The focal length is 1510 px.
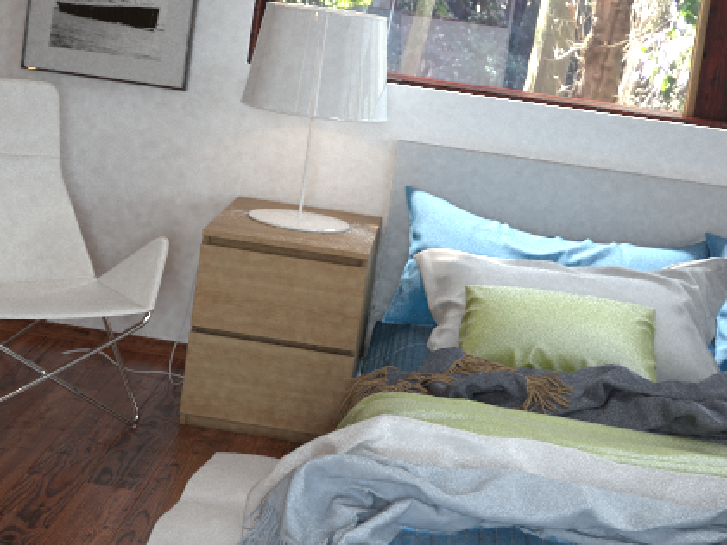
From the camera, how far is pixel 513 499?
2.61 metres

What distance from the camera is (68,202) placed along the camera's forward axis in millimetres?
4115

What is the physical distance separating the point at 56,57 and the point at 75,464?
138cm

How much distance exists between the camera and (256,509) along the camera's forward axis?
2.72 m

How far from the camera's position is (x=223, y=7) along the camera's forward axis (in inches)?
172

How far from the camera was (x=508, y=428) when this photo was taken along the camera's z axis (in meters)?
2.95

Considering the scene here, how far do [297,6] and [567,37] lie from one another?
865 mm

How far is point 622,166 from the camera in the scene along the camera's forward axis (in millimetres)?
4367

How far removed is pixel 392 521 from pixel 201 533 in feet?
2.56

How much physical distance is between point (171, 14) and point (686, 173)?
1.56 m

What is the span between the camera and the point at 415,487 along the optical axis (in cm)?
257

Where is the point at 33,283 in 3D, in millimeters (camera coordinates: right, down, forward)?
(-874, 27, 3995)

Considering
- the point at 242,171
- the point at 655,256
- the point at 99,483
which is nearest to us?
the point at 99,483

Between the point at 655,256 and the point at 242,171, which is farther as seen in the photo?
the point at 242,171

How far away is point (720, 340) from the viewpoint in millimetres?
4104

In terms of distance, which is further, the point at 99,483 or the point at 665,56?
the point at 665,56

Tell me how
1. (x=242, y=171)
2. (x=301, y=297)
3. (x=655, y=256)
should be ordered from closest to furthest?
(x=301, y=297)
(x=655, y=256)
(x=242, y=171)

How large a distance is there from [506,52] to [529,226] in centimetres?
53

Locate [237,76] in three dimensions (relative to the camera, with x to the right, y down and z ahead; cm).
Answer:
(-37, -58, 440)

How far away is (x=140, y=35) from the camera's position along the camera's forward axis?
14.3 ft

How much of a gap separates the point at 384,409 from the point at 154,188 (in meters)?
1.70

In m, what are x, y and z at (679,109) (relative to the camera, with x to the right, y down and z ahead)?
(0.93, -0.48, 4.46)
